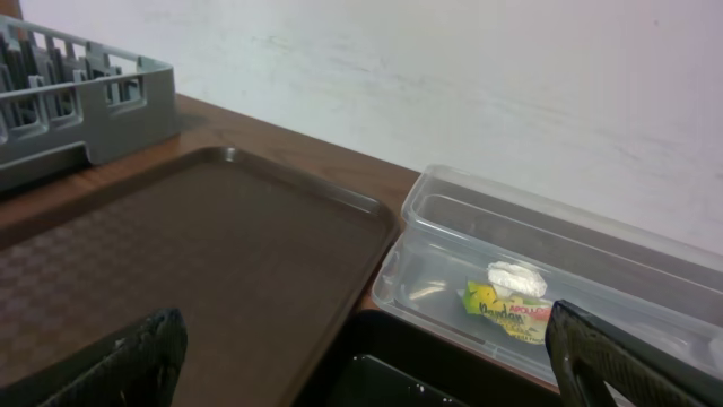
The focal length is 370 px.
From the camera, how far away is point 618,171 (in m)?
0.512

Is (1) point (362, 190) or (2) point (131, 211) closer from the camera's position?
(2) point (131, 211)

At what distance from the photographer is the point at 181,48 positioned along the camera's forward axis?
684 mm

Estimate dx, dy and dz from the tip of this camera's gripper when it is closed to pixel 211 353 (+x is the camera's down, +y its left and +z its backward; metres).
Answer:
(0.075, 0.106, -0.169)

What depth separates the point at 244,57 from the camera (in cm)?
64.6

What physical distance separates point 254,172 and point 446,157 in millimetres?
299

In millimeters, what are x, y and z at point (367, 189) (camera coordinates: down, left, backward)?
(-18, -14, -530)

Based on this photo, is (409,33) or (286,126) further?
(286,126)

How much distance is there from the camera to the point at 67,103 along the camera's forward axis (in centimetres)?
40.2

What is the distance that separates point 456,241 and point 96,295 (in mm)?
288

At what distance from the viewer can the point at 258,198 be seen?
1.479 ft

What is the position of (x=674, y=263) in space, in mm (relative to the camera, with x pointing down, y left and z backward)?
(60, -305, -349)

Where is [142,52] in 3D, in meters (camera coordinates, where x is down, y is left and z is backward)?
(-0.296, 0.427, -0.721)

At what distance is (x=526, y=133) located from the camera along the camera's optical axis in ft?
1.756

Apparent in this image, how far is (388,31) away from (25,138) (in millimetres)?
462

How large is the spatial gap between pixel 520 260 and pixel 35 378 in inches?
13.88

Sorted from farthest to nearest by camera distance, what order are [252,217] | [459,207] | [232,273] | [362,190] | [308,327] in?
1. [362,190]
2. [252,217]
3. [459,207]
4. [232,273]
5. [308,327]

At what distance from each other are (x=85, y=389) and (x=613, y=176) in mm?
616

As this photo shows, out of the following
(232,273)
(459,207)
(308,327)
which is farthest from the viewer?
(459,207)

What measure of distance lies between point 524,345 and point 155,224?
0.371m

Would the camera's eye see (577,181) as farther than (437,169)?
Yes

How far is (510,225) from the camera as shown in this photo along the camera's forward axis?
369 mm

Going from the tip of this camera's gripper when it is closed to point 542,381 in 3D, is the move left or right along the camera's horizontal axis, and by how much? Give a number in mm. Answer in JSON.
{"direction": "right", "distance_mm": 149}

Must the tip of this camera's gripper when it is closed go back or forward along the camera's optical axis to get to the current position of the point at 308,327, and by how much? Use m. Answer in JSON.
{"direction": "forward", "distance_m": 0.205}

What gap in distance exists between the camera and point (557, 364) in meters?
0.086

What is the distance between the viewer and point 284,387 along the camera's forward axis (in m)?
0.251

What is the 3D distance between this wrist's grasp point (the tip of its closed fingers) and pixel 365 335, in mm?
217
